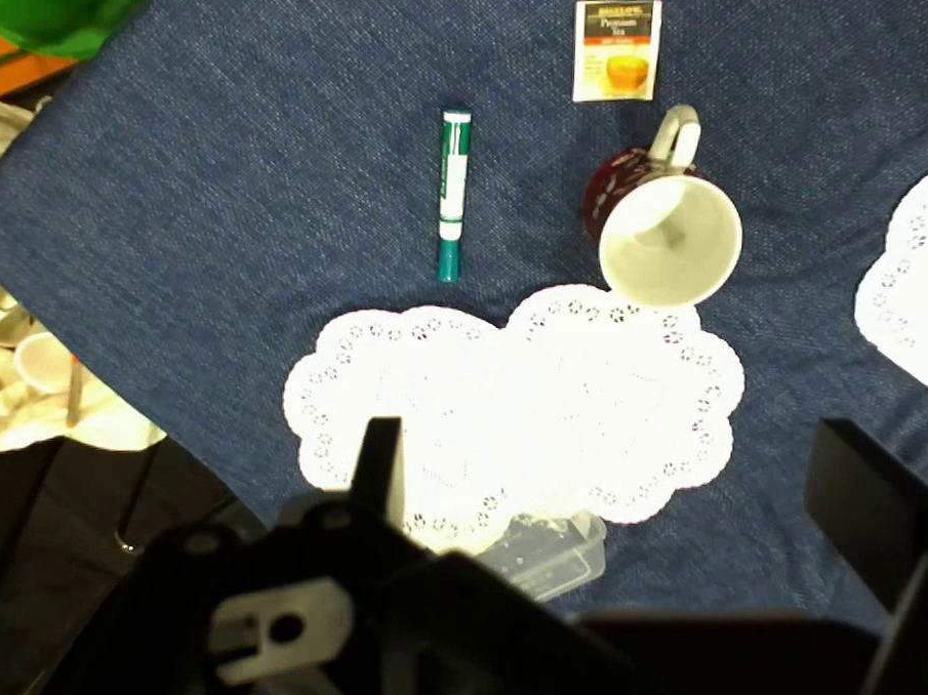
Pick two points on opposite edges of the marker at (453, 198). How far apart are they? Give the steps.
Real size: about 13.3 cm
Edge pixels: (451, 281), (457, 109)
Size in the image = sqrt((457 - 451)^2 + (281 - 109)^2) = 172 px
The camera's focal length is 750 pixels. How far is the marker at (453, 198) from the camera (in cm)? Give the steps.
Distance = focal length * real size / size in the image = 750 * 13.3 / 172 = 58.0 cm
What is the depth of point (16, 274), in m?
0.596
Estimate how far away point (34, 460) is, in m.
0.844
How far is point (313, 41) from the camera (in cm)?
52.0
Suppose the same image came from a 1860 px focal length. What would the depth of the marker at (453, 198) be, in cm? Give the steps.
Distance = focal length * real size / size in the image = 1860 * 13.3 / 172 = 143.8 cm
